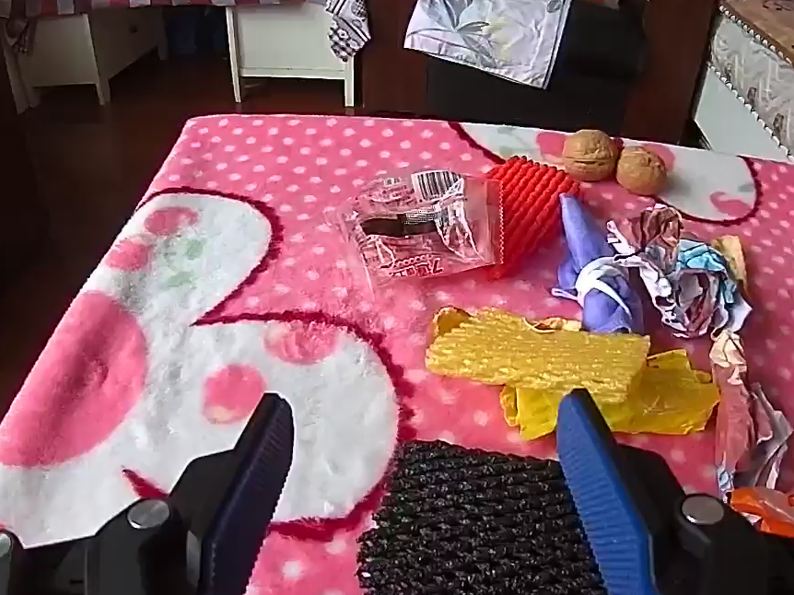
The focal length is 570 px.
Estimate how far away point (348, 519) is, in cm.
19.2
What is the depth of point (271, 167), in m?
0.38
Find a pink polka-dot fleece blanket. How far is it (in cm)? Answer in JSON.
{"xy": [226, 294], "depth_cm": 28.1}
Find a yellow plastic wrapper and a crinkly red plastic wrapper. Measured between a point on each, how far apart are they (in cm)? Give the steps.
Yellow plastic wrapper: pixel (491, 344), depth ≈ 21.6 cm
Crinkly red plastic wrapper: pixel (425, 223), depth ≈ 29.0 cm
Offset in the image plane ≈ 5.7 cm
Depth offset = 29.0 - 21.6 = 7.4 cm
Distance = sqrt(offset in the image plane^2 + depth offset^2) = sqrt(5.7^2 + 7.4^2) = 9.3 cm
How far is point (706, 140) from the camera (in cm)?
136.2
